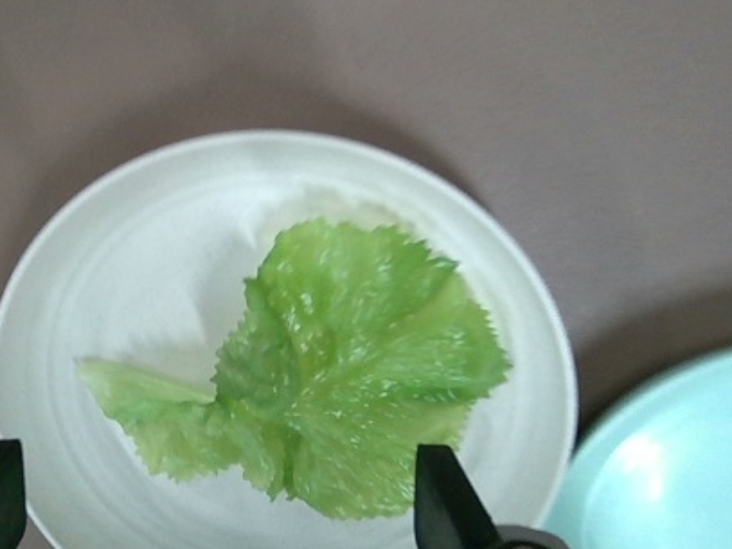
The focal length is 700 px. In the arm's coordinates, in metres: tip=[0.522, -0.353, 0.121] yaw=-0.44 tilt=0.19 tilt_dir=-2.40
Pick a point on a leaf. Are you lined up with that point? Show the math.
Leaf: pixel (319, 368)
Going straight down, the gripper lands at: (254, 321)
Error right in the picture ≈ 0.025 m
Error up in the picture ≈ -0.025 m
Picture right, in the arm's axes = (cos(yaw), sin(yaw)) = (cos(-0.44), sin(-0.44)) = (0.905, -0.426)
Picture up, in the arm's axes = (-sin(yaw), cos(yaw)) = (0.426, 0.905)
Move = error right · picture right + error up · picture up = 0.025 · (0.905, -0.426) + (-0.025) · (0.426, 0.905) = (0.012, -0.033) m
New position = tip + move = (0.522, -0.353) + (0.012, -0.033) = (0.534, -0.386) m
Length of the move = √(0.012² + (-0.033)²) = 0.035 m
Lined up (within 0.02 m)? 0.035 ≥ 0.02, so no
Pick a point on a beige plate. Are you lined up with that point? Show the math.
Beige plate: pixel (87, 305)
Going straight down, the gripper lands at: (254, 321)
Error right in the picture ≈ -0.068 m
Error up in the picture ≈ -0.002 m
Picture right, in the arm's axes = (cos(yaw), sin(yaw)) = (cos(-0.44), sin(-0.44)) = (0.905, -0.426)
Picture up, in the arm's axes = (-sin(yaw), cos(yaw)) = (0.426, 0.905)
Move = error right · picture right + error up · picture up = -0.068 · (0.905, -0.426) + (-0.002) · (0.426, 0.905) = (-0.062, 0.027) m
New position = tip + move = (0.522, -0.353) + (-0.062, 0.027) = (0.460, -0.326) m
Length of the move = √((-0.062)² + 0.027²) = 0.068 m
Lined up (within 0.02 m)? 0.068 ≥ 0.02, so no
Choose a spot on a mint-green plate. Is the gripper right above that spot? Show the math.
Mint-green plate: pixel (725, 467)
Going straight down, the gripper lands at: (254, 321)
Error right in the picture ≈ 0.189 m
Error up in the picture ≈ -0.069 m
Picture right, in the arm's axes = (cos(yaw), sin(yaw)) = (cos(-0.44), sin(-0.44)) = (0.905, -0.426)
Picture up, in the arm's axes = (-sin(yaw), cos(yaw)) = (0.426, 0.905)
Move = error right · picture right + error up · picture up = 0.189 · (0.905, -0.426) + (-0.069) · (0.426, 0.905) = (0.142, -0.143) m
New position = tip + move = (0.522, -0.353) + (0.142, -0.143) = (0.664, -0.496) m
Length of the move = √(0.142² + (-0.143)²) = 0.202 m
Lined up (within 0.02 m)? 0.202 ≥ 0.02, so no
